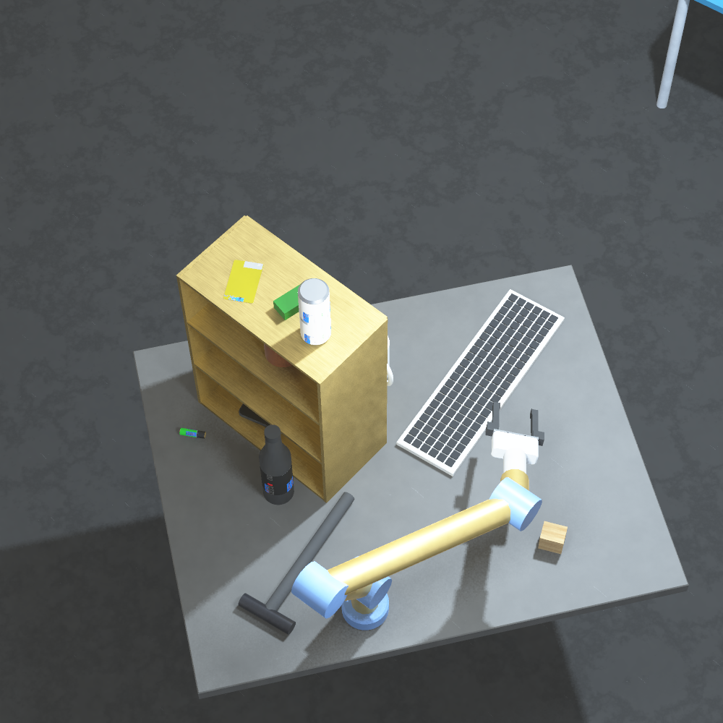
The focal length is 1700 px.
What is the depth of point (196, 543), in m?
3.223
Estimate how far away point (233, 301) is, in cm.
298.4
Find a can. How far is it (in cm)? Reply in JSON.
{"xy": [314, 311], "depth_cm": 284.1}
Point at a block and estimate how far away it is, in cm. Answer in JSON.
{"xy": [552, 537], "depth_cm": 317.4}
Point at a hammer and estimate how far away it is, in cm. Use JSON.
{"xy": [301, 561], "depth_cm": 317.3}
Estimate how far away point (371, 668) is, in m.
3.759
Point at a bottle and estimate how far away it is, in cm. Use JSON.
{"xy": [276, 468], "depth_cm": 314.4}
